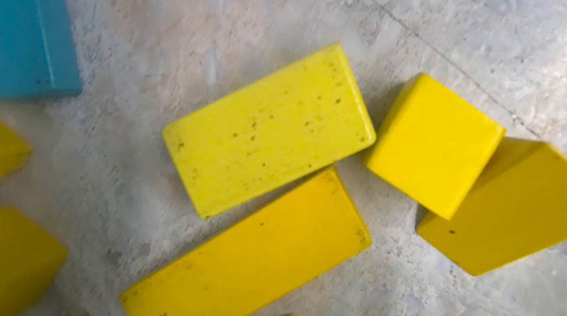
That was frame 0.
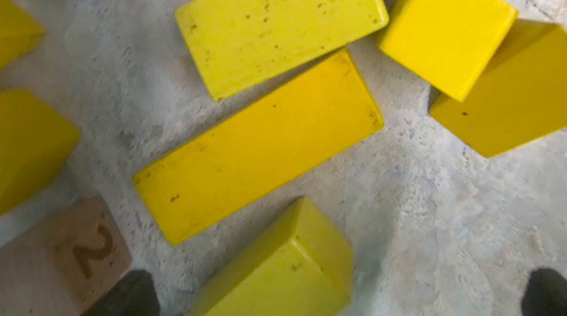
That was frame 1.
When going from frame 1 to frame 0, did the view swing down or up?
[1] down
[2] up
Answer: [2] up
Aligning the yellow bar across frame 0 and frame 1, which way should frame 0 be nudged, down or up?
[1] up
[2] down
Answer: [1] up
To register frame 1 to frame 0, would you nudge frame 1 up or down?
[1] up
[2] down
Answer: [2] down
